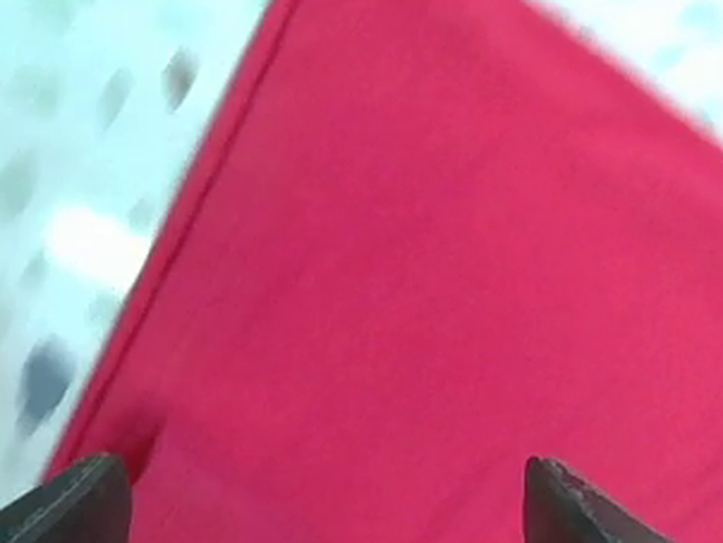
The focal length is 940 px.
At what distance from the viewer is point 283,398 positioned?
272mm

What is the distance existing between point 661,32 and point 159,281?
0.200 meters

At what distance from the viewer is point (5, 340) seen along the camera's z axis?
0.790ft

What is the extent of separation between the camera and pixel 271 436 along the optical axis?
0.887ft

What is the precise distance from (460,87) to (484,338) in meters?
0.080

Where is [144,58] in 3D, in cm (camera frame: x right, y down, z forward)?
(-5.9, -5.7, 25.6)

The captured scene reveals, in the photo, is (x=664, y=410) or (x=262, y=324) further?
(x=664, y=410)

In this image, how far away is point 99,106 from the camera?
0.251m

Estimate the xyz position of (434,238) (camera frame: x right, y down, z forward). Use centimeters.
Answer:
(2.3, -1.0, 29.3)

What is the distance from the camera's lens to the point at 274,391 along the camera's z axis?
10.64 inches

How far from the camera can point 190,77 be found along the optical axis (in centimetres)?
26.2

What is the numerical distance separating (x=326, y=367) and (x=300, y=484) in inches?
1.41

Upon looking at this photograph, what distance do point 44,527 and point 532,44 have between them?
0.245 metres

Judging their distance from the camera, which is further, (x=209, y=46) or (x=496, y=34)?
(x=496, y=34)

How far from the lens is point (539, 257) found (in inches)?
12.21

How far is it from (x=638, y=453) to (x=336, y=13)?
0.604ft

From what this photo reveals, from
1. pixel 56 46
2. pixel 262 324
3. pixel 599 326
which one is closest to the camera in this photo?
pixel 56 46

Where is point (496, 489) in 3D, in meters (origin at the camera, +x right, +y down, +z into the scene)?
(0.045, 0.072, 0.305)

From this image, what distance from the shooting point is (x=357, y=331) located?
0.282 m

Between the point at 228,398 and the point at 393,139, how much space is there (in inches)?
3.64

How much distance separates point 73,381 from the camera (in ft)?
0.813

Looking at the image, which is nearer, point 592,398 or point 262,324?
point 262,324

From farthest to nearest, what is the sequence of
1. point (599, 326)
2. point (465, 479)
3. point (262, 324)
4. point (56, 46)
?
point (599, 326) → point (465, 479) → point (262, 324) → point (56, 46)
